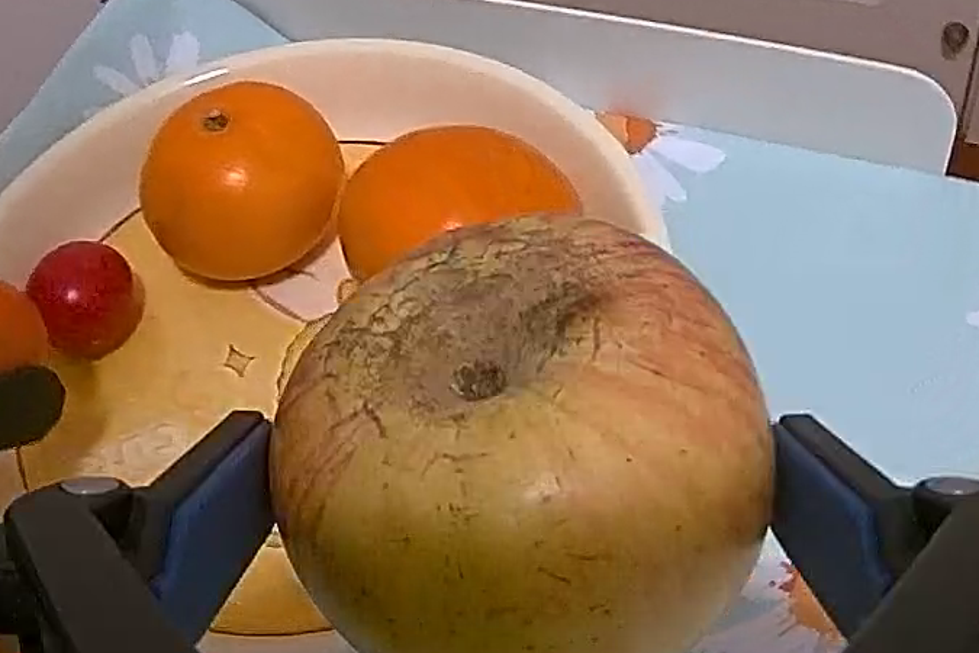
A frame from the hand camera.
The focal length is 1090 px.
Side to side, the width of the small orange at pixel 237,189 is about 5.8 cm.
Of the plate at pixel 212,353 and the large yellow-brown apple at pixel 518,437, the one farther from the camera is the plate.
